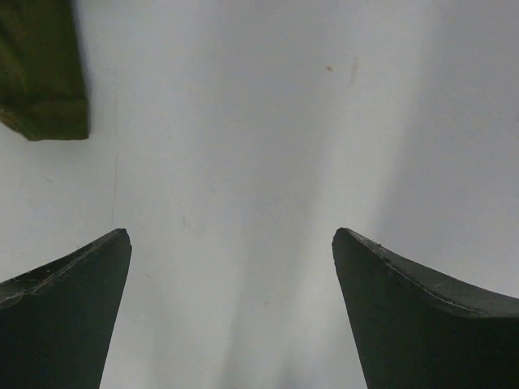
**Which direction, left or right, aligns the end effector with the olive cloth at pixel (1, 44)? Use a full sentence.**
In the photo, the olive cloth at pixel (1, 44) is found to the left of the gripper.

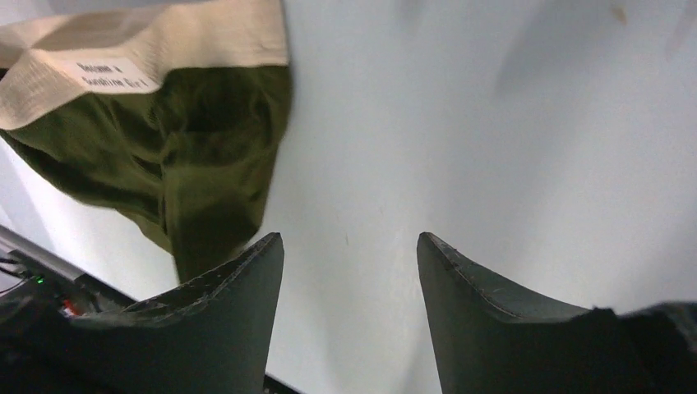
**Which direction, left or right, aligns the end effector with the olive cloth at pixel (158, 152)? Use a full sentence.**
In the photo, the olive cloth at pixel (158, 152) is found to the left of the gripper.

